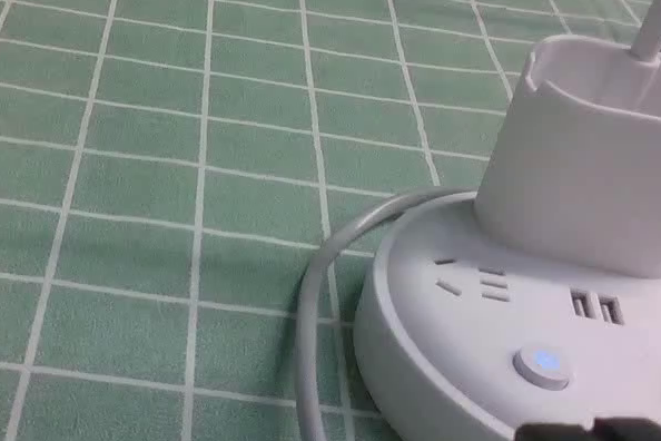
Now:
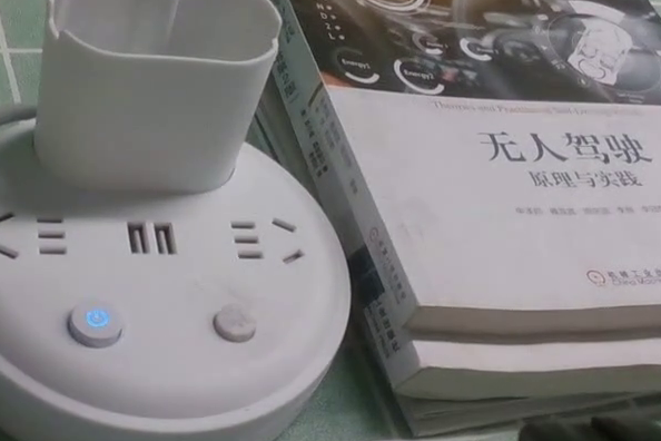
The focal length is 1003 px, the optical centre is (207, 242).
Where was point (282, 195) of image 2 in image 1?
out of view
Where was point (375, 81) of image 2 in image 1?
out of view
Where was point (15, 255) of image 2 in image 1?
[458, 293]
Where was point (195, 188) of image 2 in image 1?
[642, 272]
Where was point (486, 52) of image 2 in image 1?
out of view
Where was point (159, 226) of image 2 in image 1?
[604, 299]
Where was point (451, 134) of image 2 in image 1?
out of view
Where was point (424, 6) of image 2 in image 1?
out of view
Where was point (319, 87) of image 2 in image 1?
out of view
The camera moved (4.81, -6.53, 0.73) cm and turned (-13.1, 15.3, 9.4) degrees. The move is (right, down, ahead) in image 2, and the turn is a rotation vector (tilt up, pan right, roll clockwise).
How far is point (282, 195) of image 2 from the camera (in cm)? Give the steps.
In image 1: out of view, so can't triangulate
Depth ≈ 34.7 cm
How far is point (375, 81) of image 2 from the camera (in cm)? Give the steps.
In image 1: out of view, so can't triangulate
Depth ≈ 38.7 cm
